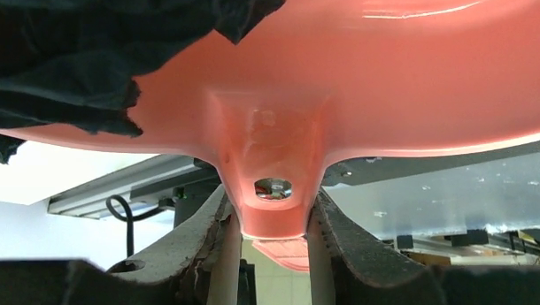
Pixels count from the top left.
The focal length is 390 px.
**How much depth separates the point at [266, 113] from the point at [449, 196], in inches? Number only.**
11.6

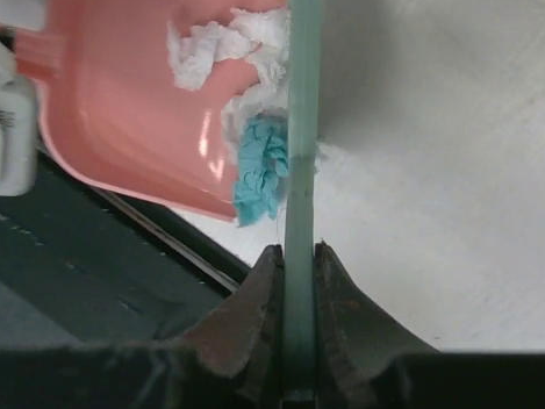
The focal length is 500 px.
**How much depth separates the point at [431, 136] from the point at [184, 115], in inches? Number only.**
1.8

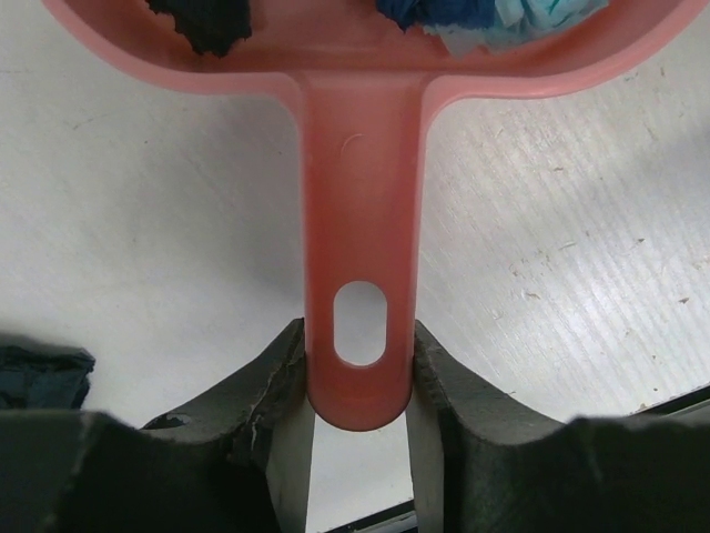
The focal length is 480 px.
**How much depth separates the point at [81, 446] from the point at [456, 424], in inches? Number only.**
1.4

